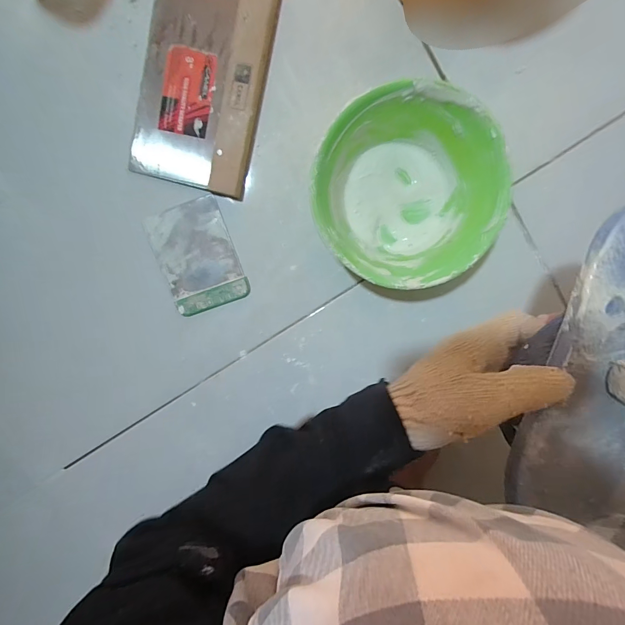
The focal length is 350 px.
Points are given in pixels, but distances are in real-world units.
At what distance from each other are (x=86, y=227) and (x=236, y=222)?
238 millimetres

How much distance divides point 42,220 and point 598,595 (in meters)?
0.515

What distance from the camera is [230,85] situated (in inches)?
13.17

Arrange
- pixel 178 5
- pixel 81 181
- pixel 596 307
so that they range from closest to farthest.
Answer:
pixel 596 307 < pixel 178 5 < pixel 81 181

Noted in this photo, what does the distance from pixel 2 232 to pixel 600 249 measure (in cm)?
49.7

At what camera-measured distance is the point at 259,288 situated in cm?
37.9

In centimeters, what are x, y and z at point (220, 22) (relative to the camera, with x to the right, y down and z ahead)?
(-8.7, -27.5, 33.3)

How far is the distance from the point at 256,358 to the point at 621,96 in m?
0.476

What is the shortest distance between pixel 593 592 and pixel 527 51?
18.26 inches

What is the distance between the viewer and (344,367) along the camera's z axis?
39.1 cm

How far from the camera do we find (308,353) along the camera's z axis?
384 millimetres

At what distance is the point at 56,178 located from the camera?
0.417m

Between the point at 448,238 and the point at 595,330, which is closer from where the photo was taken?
the point at 595,330

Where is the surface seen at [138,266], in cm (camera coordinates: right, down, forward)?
(-27.0, -7.1, 54.4)

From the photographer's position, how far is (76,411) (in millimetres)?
437

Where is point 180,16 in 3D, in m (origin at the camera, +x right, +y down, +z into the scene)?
(-0.125, -0.282, 0.335)

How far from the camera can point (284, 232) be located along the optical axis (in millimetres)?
376

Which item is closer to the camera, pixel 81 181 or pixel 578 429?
pixel 578 429

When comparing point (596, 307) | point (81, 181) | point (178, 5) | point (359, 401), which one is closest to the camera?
point (596, 307)

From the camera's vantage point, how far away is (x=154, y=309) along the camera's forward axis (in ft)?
1.890

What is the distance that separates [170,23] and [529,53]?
1.183 feet

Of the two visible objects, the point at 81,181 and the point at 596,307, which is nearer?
the point at 596,307

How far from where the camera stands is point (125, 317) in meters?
0.522
